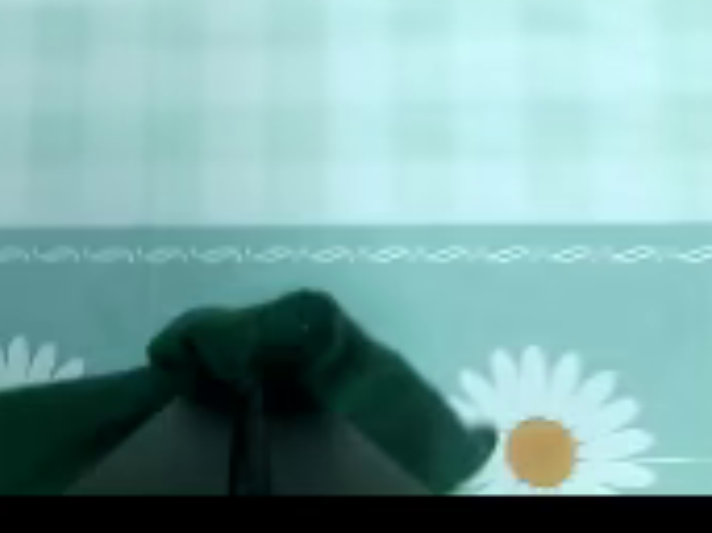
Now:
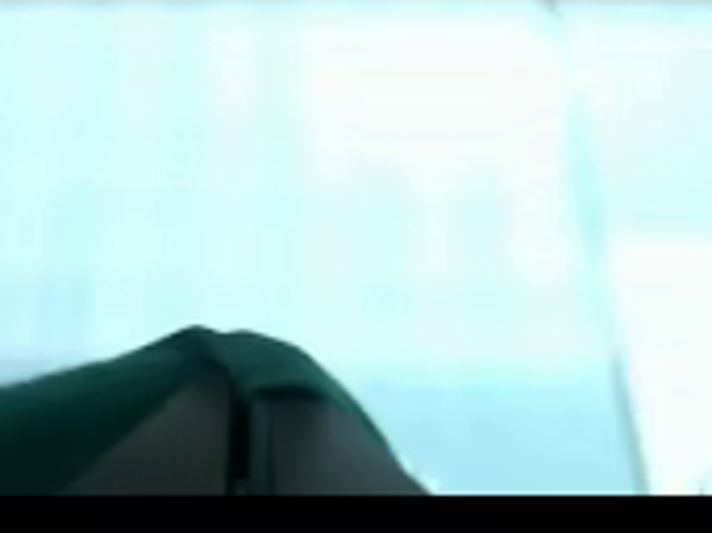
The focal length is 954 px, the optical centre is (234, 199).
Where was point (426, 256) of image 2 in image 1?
[598, 119]
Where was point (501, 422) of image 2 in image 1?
[682, 328]
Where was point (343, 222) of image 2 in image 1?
[494, 79]
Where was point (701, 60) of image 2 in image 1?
out of view
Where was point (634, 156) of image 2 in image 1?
out of view
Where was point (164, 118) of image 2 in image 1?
out of view
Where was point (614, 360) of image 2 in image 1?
out of view
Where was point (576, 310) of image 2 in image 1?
out of view
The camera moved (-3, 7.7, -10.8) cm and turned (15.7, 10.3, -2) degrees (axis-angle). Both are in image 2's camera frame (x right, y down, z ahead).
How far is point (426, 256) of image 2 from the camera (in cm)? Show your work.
Match in image 1: (598, 119)
Lens distortion: small
With the camera's turn undone = (598, 119) rotated by (-15.7, -10.3, 2) degrees = (413, 390)
Shift in y = 390 − 256 = 134 px
Pixels from centre = 390 − 199 = 191 px
Depth = (focal length × move down − pixels from centre × move ahead) / shift = (954 × 7.7 − 191 × (-10.8)) / 134 = (7345.8 − (-2062.8)) / 134 = 9408.6 / 134 = 70.2 cm
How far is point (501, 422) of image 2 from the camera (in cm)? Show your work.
Match in image 1: (682, 328)
Lens distortion: small
With the camera's turn undone = (682, 328) rotated by (-15.7, -10.3, 2) degrees = (503, 607)
Shift in y = 607 − 422 = 185 px
Pixels from centre = 607 − 199 = 408 px
Depth = (focal length × move down − pixels from centre × move ahead) / shift = (954 × 7.7 − 408 × (-10.8)) / 185 = (7345.8 − (-4406.4)) / 185 = 11752.2 / 185 = 63.5 cm
